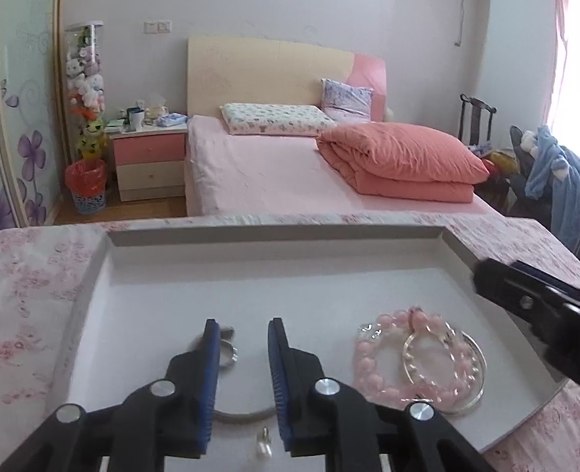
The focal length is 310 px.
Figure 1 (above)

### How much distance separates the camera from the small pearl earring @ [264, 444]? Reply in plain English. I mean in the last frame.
About 132mm.

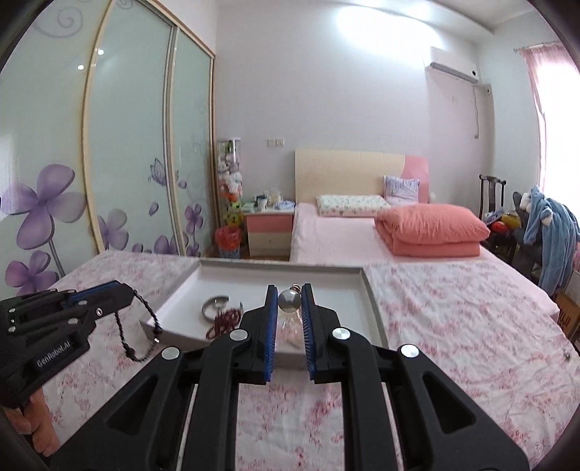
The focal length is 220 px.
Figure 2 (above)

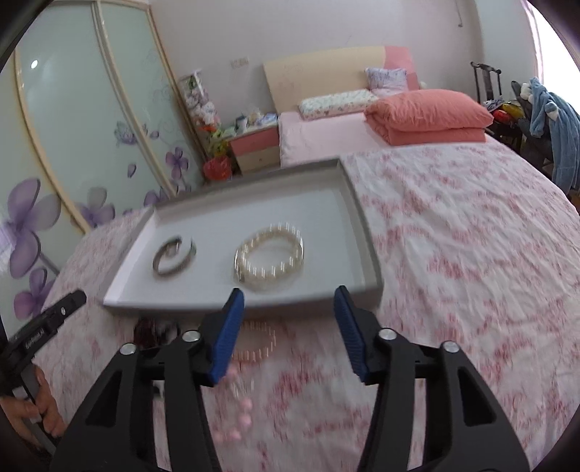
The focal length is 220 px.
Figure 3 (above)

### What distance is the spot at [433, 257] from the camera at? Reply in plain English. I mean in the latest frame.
Approximately 174mm.

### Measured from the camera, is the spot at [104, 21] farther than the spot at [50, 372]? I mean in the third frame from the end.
Yep

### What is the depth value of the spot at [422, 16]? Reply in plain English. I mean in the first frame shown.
Roughly 2014mm.

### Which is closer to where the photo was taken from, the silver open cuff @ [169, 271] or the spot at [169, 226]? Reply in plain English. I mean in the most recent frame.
That's the silver open cuff @ [169, 271].

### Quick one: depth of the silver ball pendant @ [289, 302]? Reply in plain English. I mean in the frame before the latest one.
It's 116mm away.

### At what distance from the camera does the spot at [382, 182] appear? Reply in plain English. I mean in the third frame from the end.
I'd estimate 1171mm.

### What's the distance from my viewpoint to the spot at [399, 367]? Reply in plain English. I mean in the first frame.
Looks like 181mm.

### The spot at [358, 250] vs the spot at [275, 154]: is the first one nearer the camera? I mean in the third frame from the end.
Yep

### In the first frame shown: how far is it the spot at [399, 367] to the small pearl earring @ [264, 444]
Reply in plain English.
Around 99mm, point to point.

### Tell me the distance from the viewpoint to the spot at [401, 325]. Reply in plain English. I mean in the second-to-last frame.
Estimated at 283mm.

